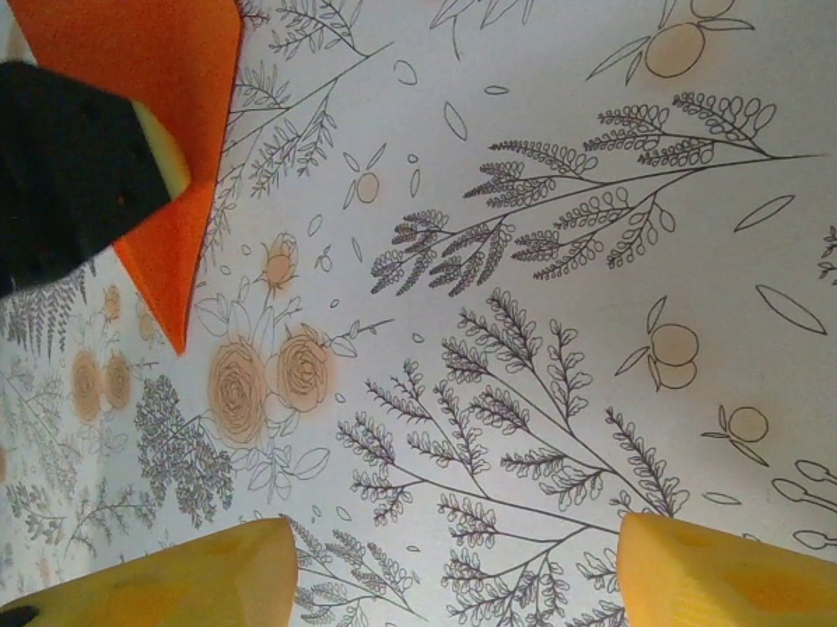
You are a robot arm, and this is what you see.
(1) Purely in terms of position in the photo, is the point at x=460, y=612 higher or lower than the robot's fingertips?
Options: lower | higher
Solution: lower
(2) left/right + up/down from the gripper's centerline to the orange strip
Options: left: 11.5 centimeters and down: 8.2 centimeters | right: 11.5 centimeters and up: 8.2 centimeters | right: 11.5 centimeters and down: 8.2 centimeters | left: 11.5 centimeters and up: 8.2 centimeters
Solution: left: 11.5 centimeters and up: 8.2 centimeters
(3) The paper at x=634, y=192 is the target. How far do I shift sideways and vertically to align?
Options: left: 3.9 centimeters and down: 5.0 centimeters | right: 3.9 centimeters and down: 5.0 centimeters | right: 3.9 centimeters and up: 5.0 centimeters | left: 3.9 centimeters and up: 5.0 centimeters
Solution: right: 3.9 centimeters and up: 5.0 centimeters
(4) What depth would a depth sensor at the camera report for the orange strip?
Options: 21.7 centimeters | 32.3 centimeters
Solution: 21.7 centimeters
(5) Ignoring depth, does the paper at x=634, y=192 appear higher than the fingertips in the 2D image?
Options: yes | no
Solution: yes
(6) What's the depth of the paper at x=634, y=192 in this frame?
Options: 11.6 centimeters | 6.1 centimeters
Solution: 11.6 centimeters
